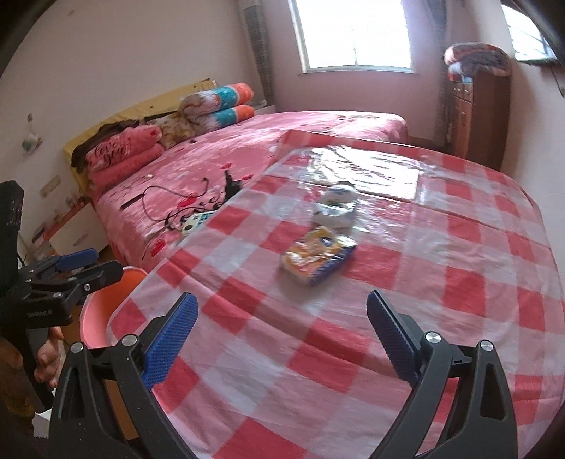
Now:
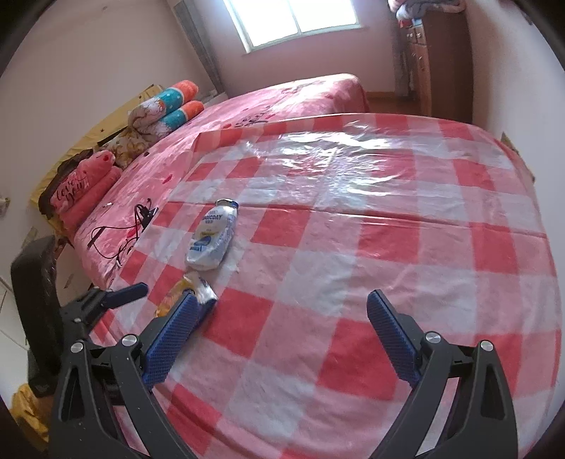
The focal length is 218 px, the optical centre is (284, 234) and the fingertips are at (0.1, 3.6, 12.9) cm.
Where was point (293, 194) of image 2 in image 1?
[395, 193]
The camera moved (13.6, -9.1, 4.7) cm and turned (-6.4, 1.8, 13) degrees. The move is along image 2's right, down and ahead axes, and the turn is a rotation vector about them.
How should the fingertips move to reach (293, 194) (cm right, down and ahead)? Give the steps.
Match in image 1: (395, 193)
Lens distortion: too large to triangulate
Estimated depth ≈ 26.1 cm
Right of the camera = (x - centre x) · depth / focal length = (293 - 284) · 26.1 / 218 = 1.1 cm
Down from the camera = (y - centre y) · depth / focal length = (194 - 234) · 26.1 / 218 = -4.8 cm
From the fingertips = (right, down, depth) - fingertips = (1.1, -4.8, 26.1) - (0.1, 3.6, 12.9) = (1.0, -8.4, 13.2) cm
Between the fingers? no
